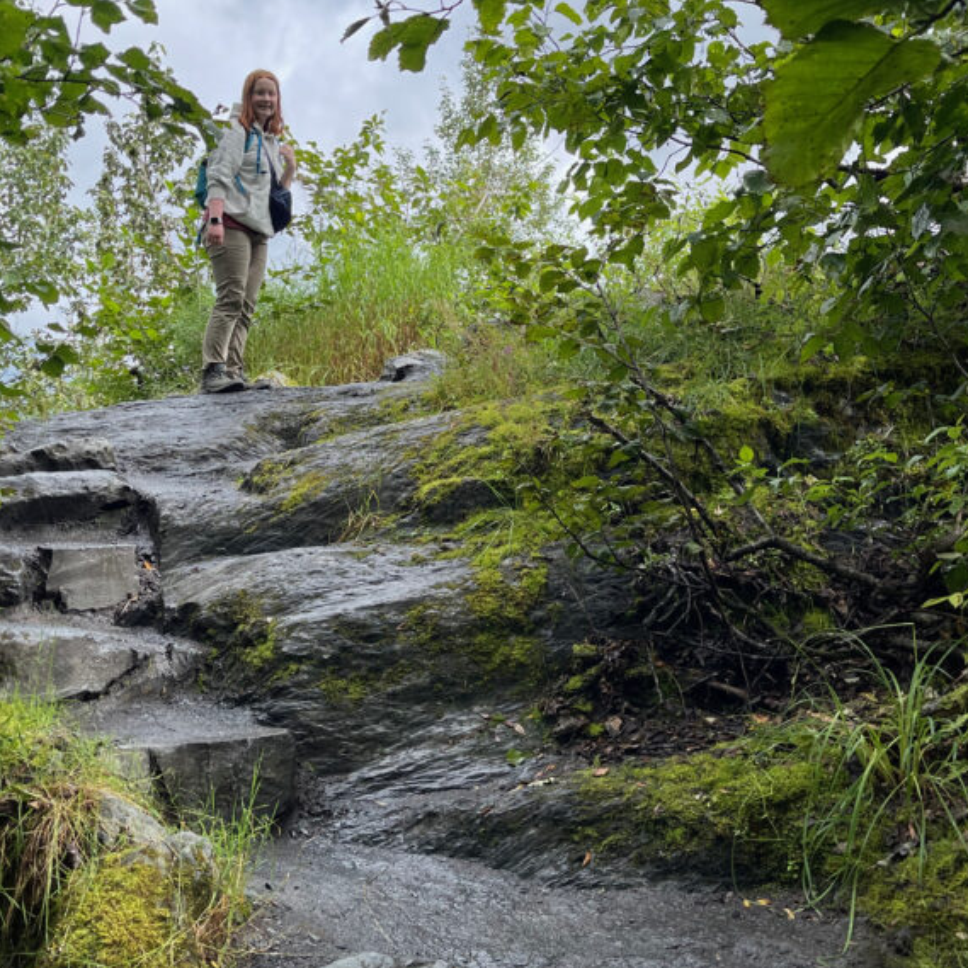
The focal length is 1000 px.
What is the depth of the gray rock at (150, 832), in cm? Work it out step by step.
Opposite edges: (96, 806), (212, 863)
Physical size: about 41.6 cm
Size in the image = sqrt((212 - 96)^2 + (863 - 806)^2) = 129 px
Distance = focal length * physical size / size in the image = 1000 * 41.6 / 129 = 322.5 cm
